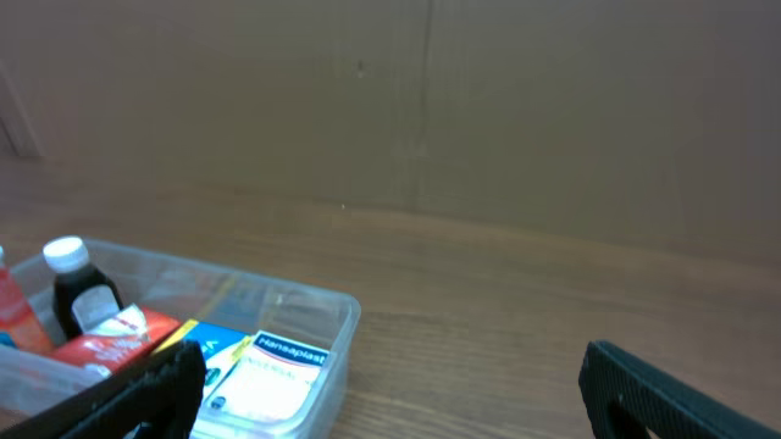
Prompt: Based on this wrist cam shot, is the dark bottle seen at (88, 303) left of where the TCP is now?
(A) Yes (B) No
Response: (A) Yes

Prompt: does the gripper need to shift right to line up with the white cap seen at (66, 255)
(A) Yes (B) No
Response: (B) No

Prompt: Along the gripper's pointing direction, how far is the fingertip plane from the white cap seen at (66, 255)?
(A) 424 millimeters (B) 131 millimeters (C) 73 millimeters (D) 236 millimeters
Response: (D) 236 millimeters

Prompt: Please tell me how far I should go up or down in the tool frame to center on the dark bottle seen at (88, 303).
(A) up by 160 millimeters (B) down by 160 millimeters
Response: (B) down by 160 millimeters

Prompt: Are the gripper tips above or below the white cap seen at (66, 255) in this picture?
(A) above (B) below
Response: (B) below

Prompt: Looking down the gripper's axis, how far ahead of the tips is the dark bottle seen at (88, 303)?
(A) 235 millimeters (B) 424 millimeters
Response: (A) 235 millimeters

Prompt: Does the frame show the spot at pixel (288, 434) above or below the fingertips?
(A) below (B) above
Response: (A) below

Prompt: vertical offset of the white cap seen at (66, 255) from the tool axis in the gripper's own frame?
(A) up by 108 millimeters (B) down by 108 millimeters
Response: (B) down by 108 millimeters

